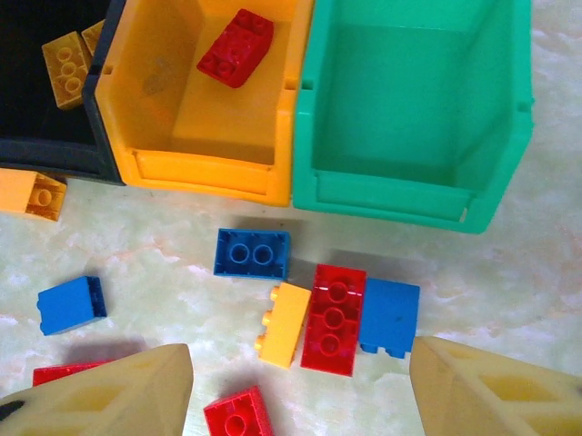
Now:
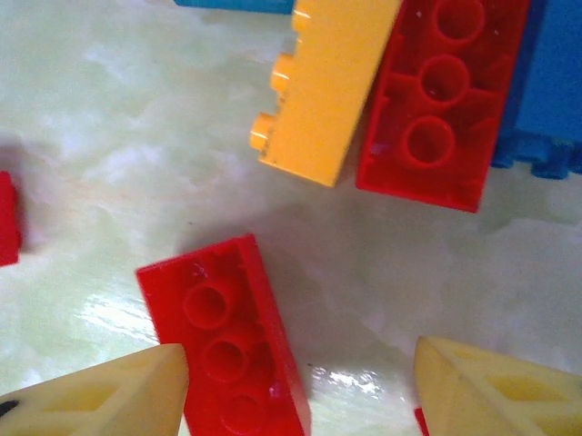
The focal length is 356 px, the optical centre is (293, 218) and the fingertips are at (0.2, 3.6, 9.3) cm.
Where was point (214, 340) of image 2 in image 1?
out of view
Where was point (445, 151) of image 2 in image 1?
[336, 348]
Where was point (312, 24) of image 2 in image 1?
[278, 298]
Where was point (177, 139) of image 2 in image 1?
[220, 337]
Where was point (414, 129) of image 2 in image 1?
[323, 339]
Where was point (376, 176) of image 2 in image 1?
[308, 361]
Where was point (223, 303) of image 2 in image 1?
[243, 424]
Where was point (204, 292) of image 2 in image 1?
[234, 419]
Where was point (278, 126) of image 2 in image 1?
[265, 341]
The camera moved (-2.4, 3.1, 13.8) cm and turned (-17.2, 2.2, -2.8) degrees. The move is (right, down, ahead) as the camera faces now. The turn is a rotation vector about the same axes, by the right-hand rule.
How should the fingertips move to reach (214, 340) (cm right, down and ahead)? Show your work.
In image 1: out of view, so can't triangulate
Depth ≈ 9.6 cm
Right of the camera = (x - centre x) × depth / focal length = (214 - 293) × 9.6 / 356 = -2.1 cm
Down from the camera = (y - centre y) × depth / focal length = (340 - 218) × 9.6 / 356 = 3.3 cm
From the fingertips = (right, down, depth) - fingertips = (-2.1, 3.3, 9.6) - (0.2, 3.6, 9.3) = (-2.3, -0.3, 0.3) cm
Is that point where the fingertips would close? maybe
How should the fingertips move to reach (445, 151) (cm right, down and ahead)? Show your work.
In image 1: (336, 348)
Lens distortion: small
With the camera's turn undone = (336, 348) rotated by (17.2, -2.2, 2.8) degrees = (316, 237)
Disparity in x = 316 - 445 = -129 px
Pixels from centre = 316 - 293 = 23 px
Depth = (focal length × move right - pixels from centre × move ahead) / disparity = (356 × (-2.4) - 23 × 13.8) / (-129) = (-854.4 - 317.4) / (-129) = -1171.8 / (-129) = 9.1 cm
Right of the camera = (x - centre x) × depth / focal length = (445 - 293) × 9.1 / 356 = 3.9 cm
Down from the camera = (y - centre y) × depth / focal length = (151 - 218) × 9.1 / 356 = -1.7 cm
From the fingertips = (right, down, depth) - fingertips = (3.9, -1.7, 9.1) - (0.2, 3.6, 9.3) = (3.7, -5.3, -0.2) cm
Is that point where the fingertips would close? no
